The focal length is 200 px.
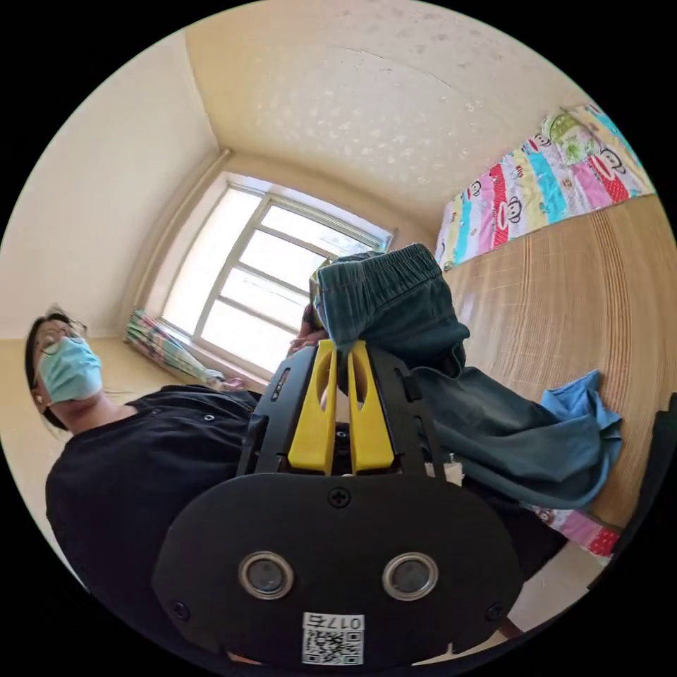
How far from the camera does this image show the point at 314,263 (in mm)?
2541

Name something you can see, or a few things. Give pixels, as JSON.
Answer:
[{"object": "bed", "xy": [564, 282]}]
